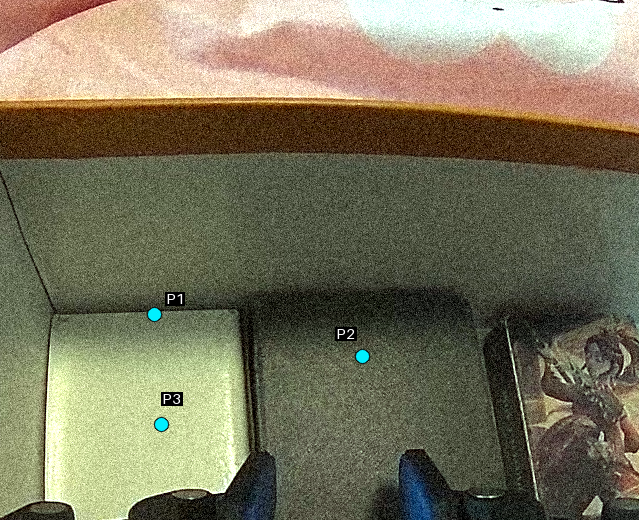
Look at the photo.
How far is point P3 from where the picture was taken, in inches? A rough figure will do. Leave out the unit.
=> 7
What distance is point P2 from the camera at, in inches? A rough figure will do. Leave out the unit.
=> 8
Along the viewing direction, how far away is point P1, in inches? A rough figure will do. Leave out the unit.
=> 8
